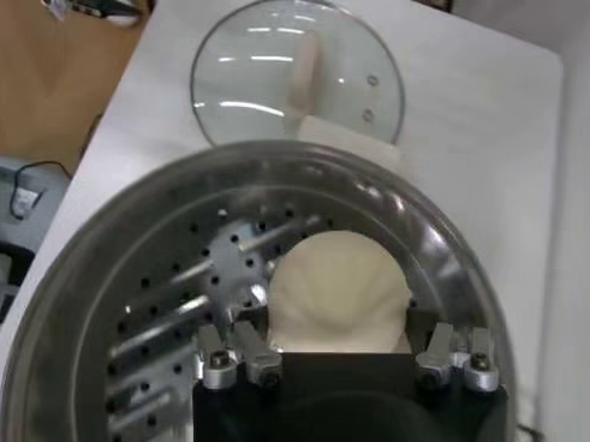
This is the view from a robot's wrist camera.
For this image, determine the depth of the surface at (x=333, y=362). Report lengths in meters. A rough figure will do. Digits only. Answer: 0.16
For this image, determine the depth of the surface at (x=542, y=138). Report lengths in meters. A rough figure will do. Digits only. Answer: 0.54
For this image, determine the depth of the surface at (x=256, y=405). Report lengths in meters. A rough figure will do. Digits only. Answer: 0.13
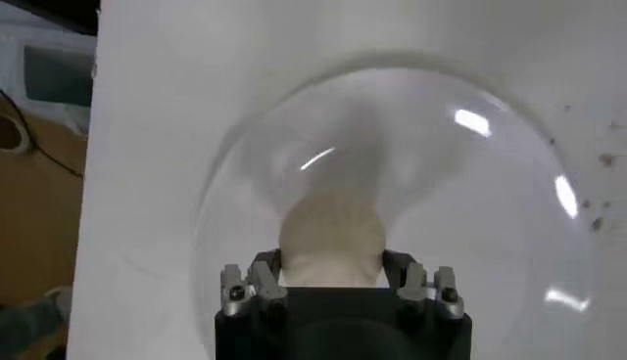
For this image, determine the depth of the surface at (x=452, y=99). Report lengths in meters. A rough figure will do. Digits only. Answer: 0.28
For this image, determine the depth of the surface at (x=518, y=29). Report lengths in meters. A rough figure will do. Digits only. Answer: 0.29
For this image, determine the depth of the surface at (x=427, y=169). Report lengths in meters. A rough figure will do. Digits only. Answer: 0.28
